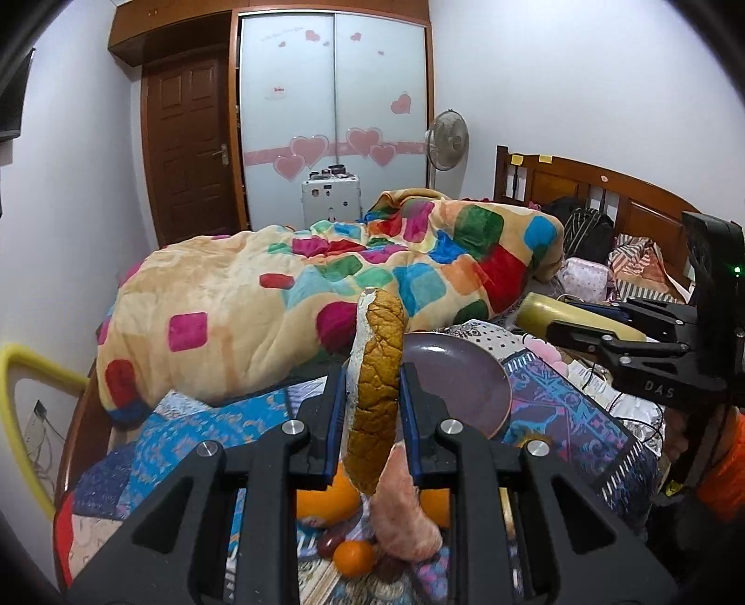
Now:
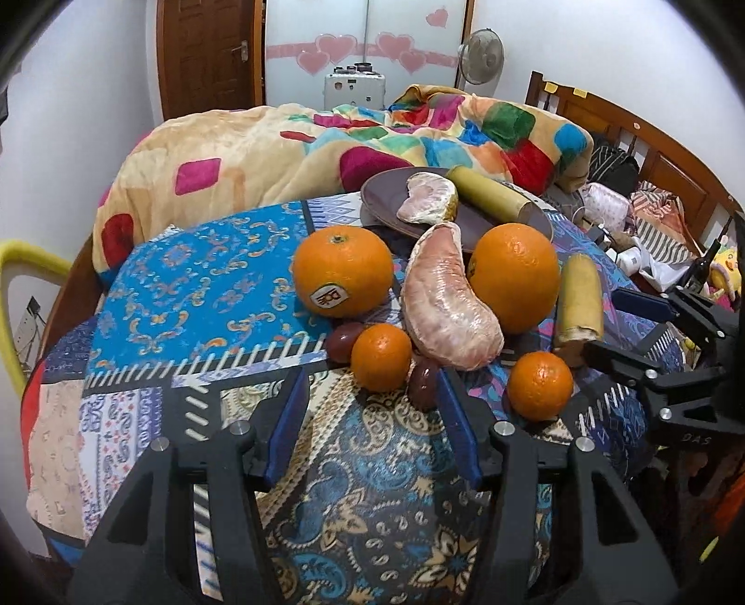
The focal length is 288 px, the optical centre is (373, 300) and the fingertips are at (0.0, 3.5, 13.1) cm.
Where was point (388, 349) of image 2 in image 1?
[356, 556]
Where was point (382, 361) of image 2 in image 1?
[353, 561]
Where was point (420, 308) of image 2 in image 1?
[381, 523]
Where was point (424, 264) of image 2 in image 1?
[384, 489]
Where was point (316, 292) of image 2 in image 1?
[303, 519]
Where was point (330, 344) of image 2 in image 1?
[319, 545]
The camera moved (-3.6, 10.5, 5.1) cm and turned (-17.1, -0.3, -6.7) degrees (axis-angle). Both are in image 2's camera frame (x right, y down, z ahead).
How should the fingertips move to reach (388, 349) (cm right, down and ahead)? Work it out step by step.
Same point in image 1: (356, 556)
Lens distortion: too large to triangulate
Depth ~ 12.8 cm
Right of the camera = (x - centre x) * depth / focal length = (388 - 373) * 12.8 / 288 = 0.7 cm
Down from the camera = (y - centre y) * depth / focal length = (349 - 300) * 12.8 / 288 = 2.2 cm
From the fingertips = (right, down, depth) - fingertips = (0.7, 2.2, 12.8) - (0.0, 3.5, 13.1) = (0.7, -1.3, -0.3) cm
Is that point where the fingertips would close? maybe
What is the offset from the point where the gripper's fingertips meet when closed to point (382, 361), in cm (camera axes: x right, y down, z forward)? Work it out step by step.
Same point in image 1: (353, 561)
Lens distortion: too large to triangulate
Depth ~ 12.6 cm
Right of the camera = (x - centre x) * depth / focal length = (382 - 373) * 12.6 / 288 = 0.4 cm
Down from the camera = (y - centre y) * depth / focal length = (361 - 300) * 12.6 / 288 = 2.7 cm
From the fingertips = (right, down, depth) - fingertips = (0.4, 2.7, 12.6) - (0.0, 3.5, 13.1) = (0.4, -0.8, -0.5) cm
Is that point where the fingertips would close? yes
